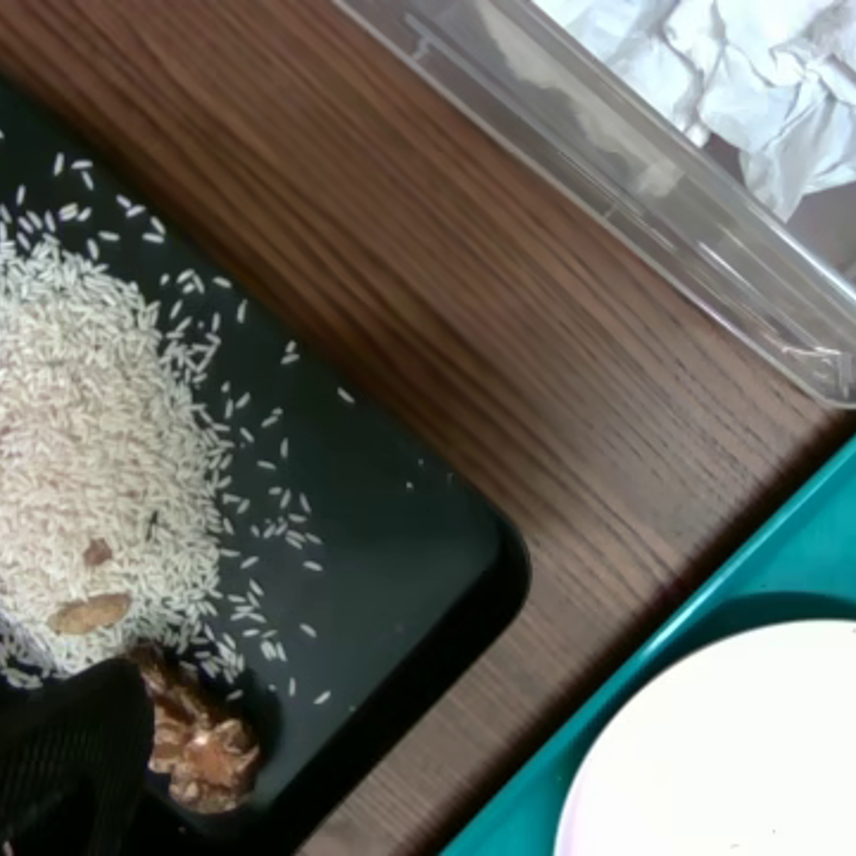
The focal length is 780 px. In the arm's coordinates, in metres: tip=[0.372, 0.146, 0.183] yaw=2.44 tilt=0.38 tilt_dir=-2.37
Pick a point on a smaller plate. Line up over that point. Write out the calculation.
Smaller plate: pixel (735, 762)
Spot straight below the gripper: (499, 481)
Gap right in the picture ≈ 0.089 m
Gap up in the picture ≈ -0.105 m
Picture right, in the arm's axes = (cos(yaw), sin(yaw)) = (cos(2.44), sin(2.44)) = (-0.764, 0.645)
Picture up, in the arm's axes = (-sin(yaw), cos(yaw)) = (-0.645, -0.764)
Move = gap right × picture right + gap up × picture up = 0.089 × (-0.764, 0.645) + (-0.105) × (-0.645, -0.764) = (0.000, 0.138) m
Target = tip + move = (0.372, 0.146) + (0.000, 0.138) = (0.372, 0.284) m
Length of the move = √(0.000² + 0.138²) = 0.138 m
Lined up before moving (within 0.02 m)? 0.138 ≥ 0.02, so no
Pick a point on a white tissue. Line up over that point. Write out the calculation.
White tissue: pixel (814, 79)
Spot straight below the gripper: (499, 481)
Gap right in the picture ≈ 0.092 m
Gap up in the picture ≈ 0.128 m
Picture right, in the arm's axes = (cos(yaw), sin(yaw)) = (cos(2.44), sin(2.44)) = (-0.764, 0.645)
Picture up, in the arm's axes = (-sin(yaw), cos(yaw)) = (-0.645, -0.764)
Move = gap right × picture right + gap up × picture up = 0.092 × (-0.764, 0.645) + 0.128 × (-0.645, -0.764) = (-0.153, -0.038) m
Target = tip + move = (0.372, 0.146) + (-0.153, -0.038) = (0.219, 0.108) m
Length of the move = √((-0.153)² + (-0.038)²) = 0.158 m
Lined up before moving (within 0.02 m)? 0.158 ≥ 0.02, so no
